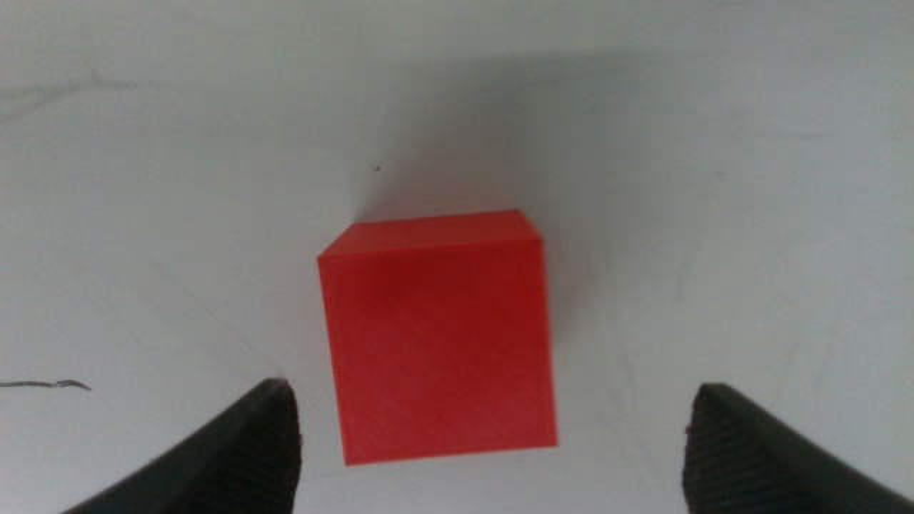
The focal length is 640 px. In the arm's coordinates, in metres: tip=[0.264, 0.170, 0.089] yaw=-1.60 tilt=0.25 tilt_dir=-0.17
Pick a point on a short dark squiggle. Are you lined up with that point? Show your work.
Short dark squiggle: pixel (34, 384)
Going straight down, the gripper lands at: (479, 395)
Error right in the picture ≈ -0.125 m
Error up in the picture ≈ -0.010 m
Picture right, in the arm's axes = (cos(yaw), sin(yaw)) = (cos(-1.60), sin(-1.60)) = (-0.029, -1.000)
Picture up, in the arm's axes = (-sin(yaw), cos(yaw)) = (1.000, -0.029)
Move = error right * picture right + error up * picture up = -0.125 * (-0.029, -1.000) + (-0.010) * (1.000, -0.029) = (-0.006, 0.125) m
Goal = tip + move = (0.264, 0.170) + (-0.006, 0.125) = (0.258, 0.295) m
Length of the move = sqrt((-0.006)^2 + 0.125^2) = 0.125 m
Lined up (within 0.02 m)? 0.125 >= 0.02, so no
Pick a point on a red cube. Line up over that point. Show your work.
Red cube: pixel (434, 336)
Going straight down, the gripper lands at: (479, 395)
Error right in the picture ≈ -0.009 m
Error up in the picture ≈ 0.014 m
Picture right, in the arm's axes = (cos(yaw), sin(yaw)) = (cos(-1.60), sin(-1.60)) = (-0.029, -1.000)
Picture up, in the arm's axes = (-sin(yaw), cos(yaw)) = (1.000, -0.029)
Move = error right * picture right + error up * picture up = -0.009 * (-0.029, -1.000) + 0.014 * (1.000, -0.029) = (0.014, 0.009) m
Goal = tip + move = (0.264, 0.170) + (0.014, 0.009) = (0.278, 0.179) m
Length of the move = sqrt(0.014^2 + 0.009^2) = 0.017 m
Lined up already (within 0.02 m)? 0.017 < 0.02, so yes
